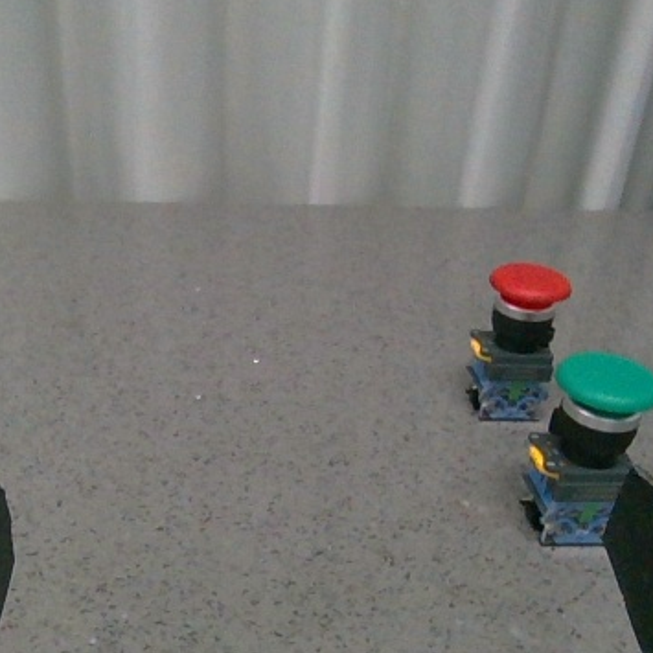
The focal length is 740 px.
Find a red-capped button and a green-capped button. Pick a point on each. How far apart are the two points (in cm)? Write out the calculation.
Red-capped button: at (528, 286), depth ≈ 35.0 cm
Green-capped button: at (609, 383), depth ≈ 27.3 cm
Difference across the image ≈ 4.3 cm
Depth difference = 35.0 - 27.3 = 7.7 cm
Straight-line distance = √(difference across the image² + depth difference²) = √(4.3² + 7.7²) = 8.8 cm
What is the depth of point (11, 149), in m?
0.665
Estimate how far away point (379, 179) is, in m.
0.685
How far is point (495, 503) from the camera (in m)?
0.325
